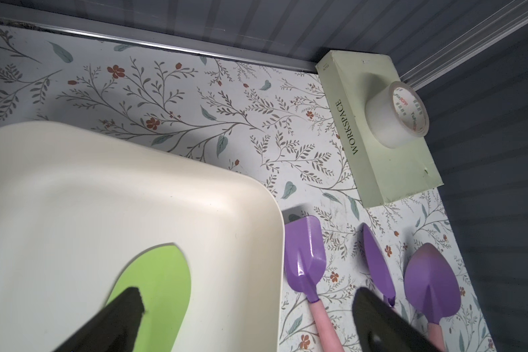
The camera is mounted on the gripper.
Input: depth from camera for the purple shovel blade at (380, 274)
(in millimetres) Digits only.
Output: 331
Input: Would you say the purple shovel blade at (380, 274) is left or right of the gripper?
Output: right
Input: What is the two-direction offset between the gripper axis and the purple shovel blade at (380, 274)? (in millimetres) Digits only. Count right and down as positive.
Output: [200, 190]
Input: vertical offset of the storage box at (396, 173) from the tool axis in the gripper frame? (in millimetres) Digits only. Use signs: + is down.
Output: 91
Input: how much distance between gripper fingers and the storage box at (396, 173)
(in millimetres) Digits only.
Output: 392
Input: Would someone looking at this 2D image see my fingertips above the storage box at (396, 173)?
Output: no
